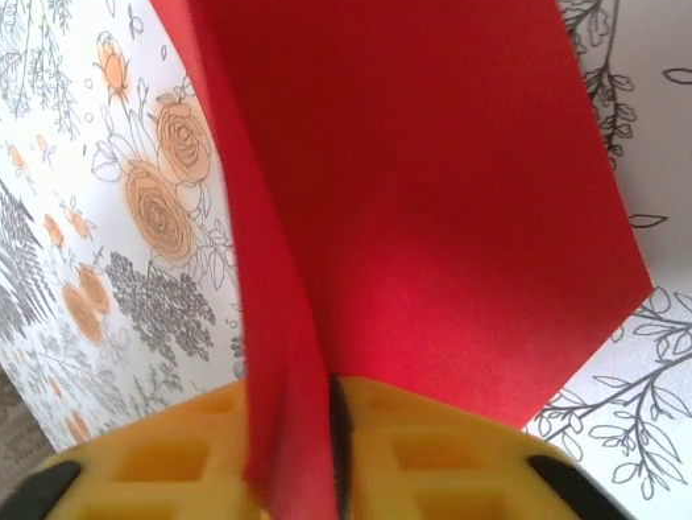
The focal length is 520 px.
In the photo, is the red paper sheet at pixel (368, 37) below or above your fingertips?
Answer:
above
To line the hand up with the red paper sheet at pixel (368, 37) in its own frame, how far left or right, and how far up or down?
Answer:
right by 1.3 centimeters and up by 5.8 centimeters
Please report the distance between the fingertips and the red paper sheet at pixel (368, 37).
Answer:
approx. 6.9 centimeters
